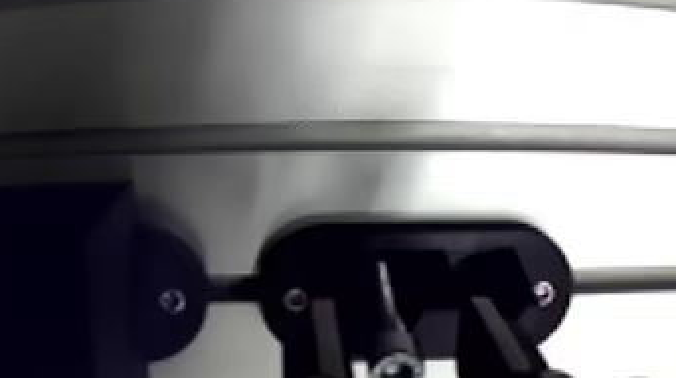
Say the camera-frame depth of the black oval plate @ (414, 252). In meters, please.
~0.237m
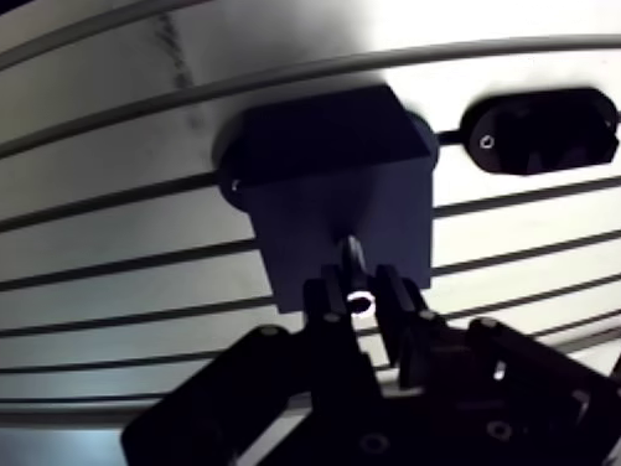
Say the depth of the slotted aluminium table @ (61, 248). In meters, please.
~0.278m
